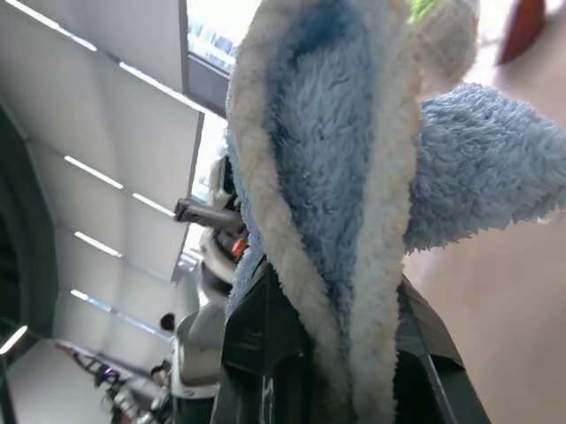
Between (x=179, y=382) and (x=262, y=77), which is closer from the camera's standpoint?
(x=262, y=77)

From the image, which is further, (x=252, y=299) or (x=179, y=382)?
(x=179, y=382)

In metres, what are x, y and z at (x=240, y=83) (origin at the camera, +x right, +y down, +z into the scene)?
(-0.007, -0.026, 0.068)

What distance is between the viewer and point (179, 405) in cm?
27.9

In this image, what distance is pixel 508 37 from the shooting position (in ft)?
1.045

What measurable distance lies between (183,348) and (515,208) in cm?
25.9

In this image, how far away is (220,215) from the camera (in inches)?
9.25

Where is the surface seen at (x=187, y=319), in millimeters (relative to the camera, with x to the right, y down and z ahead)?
(-69, 80, 267)

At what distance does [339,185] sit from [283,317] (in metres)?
0.026

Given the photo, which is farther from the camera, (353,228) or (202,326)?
(202,326)

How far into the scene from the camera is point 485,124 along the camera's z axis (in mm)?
81

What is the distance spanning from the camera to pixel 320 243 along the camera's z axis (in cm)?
6.6

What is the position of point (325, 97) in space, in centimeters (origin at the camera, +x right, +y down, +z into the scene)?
(0.9, -2.2, 6.6)

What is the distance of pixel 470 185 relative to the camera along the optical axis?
0.079 metres

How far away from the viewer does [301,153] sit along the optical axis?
6.9 cm

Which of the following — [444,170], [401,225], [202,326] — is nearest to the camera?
[401,225]

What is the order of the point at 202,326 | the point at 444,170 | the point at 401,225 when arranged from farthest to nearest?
1. the point at 202,326
2. the point at 444,170
3. the point at 401,225

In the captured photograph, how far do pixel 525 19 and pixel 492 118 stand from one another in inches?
12.37

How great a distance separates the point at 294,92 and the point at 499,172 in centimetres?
4.9

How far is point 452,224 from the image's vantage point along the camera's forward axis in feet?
0.272

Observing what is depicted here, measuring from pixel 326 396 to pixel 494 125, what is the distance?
0.070 meters

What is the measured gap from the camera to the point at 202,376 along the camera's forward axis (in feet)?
0.938
